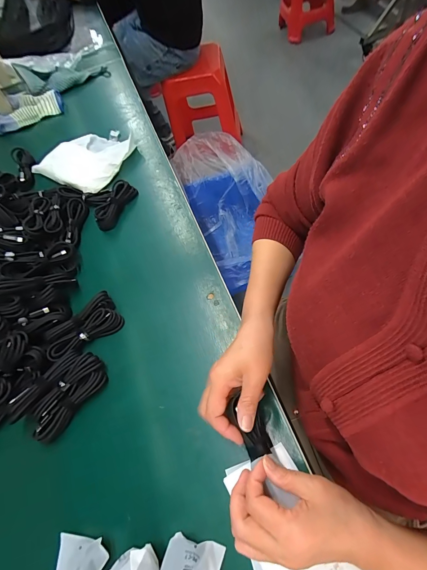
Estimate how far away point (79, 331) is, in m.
0.412
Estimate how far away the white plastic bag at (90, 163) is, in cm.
60.1
